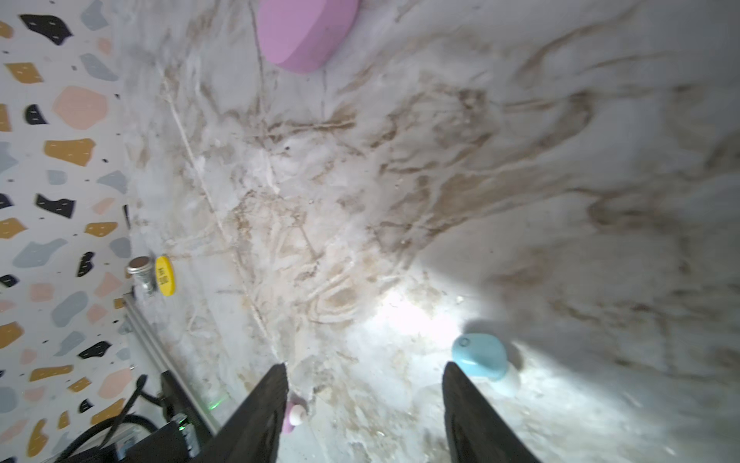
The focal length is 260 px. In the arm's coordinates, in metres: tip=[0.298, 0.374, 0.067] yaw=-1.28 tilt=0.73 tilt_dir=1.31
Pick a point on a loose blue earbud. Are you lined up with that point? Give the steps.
Loose blue earbud: pixel (478, 354)
Where the gripper would land, going straight down: (421, 328)
Error right in the image ≈ 0.029 m
Error up in the image ≈ 0.001 m
Image right, in the arm's axes = (cos(yaw), sin(yaw)) = (cos(-1.28), sin(-1.28)) = (0.287, -0.958)
Image up, in the arm's axes = (-sin(yaw), cos(yaw)) = (0.958, 0.287)
Move = error right · image right + error up · image up = 0.029 · (0.287, -0.958) + 0.001 · (0.958, 0.287) = (0.009, -0.027) m
New position = tip + move = (0.298, 0.374) + (0.009, -0.027) = (0.307, 0.347) m
Length of the move = √(0.009² + (-0.027)²) = 0.028 m
Lined up (within 0.02 m)? 0.028 ≥ 0.02, so no
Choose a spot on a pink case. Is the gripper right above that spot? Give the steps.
Pink case: pixel (305, 32)
Where the gripper would land, going straight down: (421, 328)
Error right in the image ≈ -0.049 m
Error up in the image ≈ 0.134 m
Image right, in the arm's axes = (cos(yaw), sin(yaw)) = (cos(-1.28), sin(-1.28)) = (0.287, -0.958)
Image up, in the arm's axes = (-sin(yaw), cos(yaw)) = (0.958, 0.287)
Move = error right · image right + error up · image up = -0.049 · (0.287, -0.958) + 0.134 · (0.958, 0.287) = (0.114, 0.085) m
New position = tip + move = (0.298, 0.374) + (0.114, 0.085) = (0.412, 0.459) m
Length of the move = √(0.114² + 0.085²) = 0.142 m
Lined up (within 0.02 m)? 0.142 ≥ 0.02, so no
